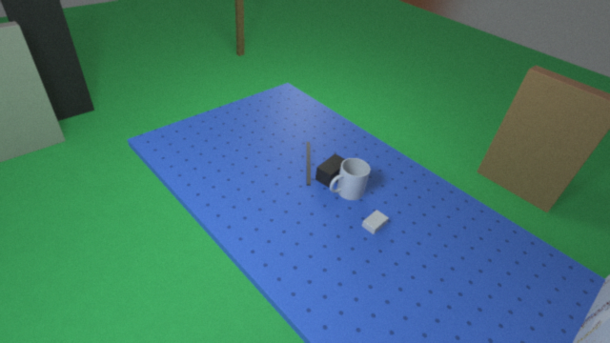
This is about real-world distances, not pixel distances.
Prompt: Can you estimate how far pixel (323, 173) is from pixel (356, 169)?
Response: 4 in

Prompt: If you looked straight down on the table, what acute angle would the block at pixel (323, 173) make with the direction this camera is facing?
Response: 35 degrees

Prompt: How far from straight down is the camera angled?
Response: 49 degrees

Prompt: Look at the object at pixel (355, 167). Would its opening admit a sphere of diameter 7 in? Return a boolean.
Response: false

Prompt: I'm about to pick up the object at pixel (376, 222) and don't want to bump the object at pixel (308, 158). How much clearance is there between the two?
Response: 8 in

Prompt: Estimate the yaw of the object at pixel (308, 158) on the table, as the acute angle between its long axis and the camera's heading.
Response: 5 degrees

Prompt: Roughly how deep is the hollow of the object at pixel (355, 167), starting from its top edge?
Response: 4 in

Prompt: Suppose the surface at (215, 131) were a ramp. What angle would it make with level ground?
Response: 0 degrees

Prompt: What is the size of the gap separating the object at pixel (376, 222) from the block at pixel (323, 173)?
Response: 6 in

